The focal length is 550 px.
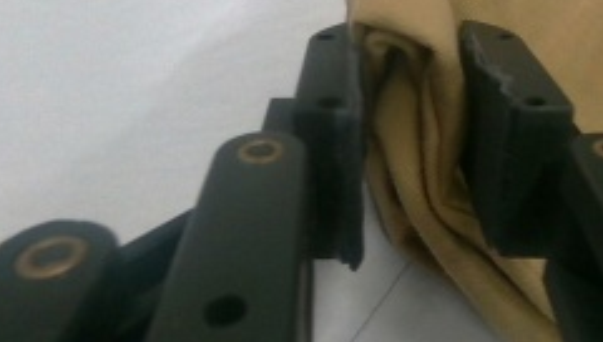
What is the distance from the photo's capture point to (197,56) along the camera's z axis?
111mm

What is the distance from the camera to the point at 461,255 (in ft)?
0.31

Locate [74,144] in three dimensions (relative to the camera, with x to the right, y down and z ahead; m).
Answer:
(-0.040, -0.005, 0.103)

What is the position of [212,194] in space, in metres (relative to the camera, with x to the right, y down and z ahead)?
(-0.010, 0.003, 0.066)

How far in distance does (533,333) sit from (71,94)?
0.308 ft

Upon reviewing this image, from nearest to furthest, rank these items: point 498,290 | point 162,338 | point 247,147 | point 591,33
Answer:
1. point 162,338
2. point 247,147
3. point 498,290
4. point 591,33

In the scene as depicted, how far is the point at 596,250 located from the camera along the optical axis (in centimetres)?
6.0

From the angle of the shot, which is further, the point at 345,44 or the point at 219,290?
the point at 345,44

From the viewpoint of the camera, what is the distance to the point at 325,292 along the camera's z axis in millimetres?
104

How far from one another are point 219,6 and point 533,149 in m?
0.07

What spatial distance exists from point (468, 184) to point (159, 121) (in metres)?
0.06

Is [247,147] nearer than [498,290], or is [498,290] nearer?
[247,147]

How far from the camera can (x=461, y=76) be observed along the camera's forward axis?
0.09 meters

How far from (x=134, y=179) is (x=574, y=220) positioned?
7.4 centimetres

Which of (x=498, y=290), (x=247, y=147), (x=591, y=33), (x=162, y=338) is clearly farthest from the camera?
(x=591, y=33)

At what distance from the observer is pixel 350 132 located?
74mm

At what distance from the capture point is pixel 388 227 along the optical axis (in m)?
0.10

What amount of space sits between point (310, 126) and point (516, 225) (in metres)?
0.03

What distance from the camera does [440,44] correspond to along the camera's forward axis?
85mm

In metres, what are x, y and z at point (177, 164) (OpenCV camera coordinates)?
(-0.023, -0.001, 0.105)

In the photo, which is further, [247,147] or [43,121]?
[43,121]

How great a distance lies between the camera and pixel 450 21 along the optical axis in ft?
0.29

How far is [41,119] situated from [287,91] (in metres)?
0.04
